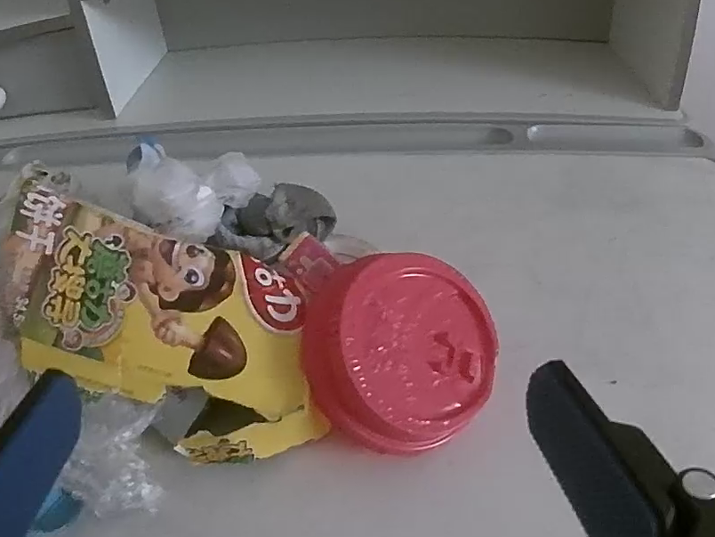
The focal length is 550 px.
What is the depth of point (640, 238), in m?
0.284
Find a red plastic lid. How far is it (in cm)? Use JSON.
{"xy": [405, 351], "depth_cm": 19.8}
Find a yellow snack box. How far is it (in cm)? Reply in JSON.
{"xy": [159, 324], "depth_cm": 20.4}
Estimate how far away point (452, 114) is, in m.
0.402
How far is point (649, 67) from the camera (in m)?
0.409
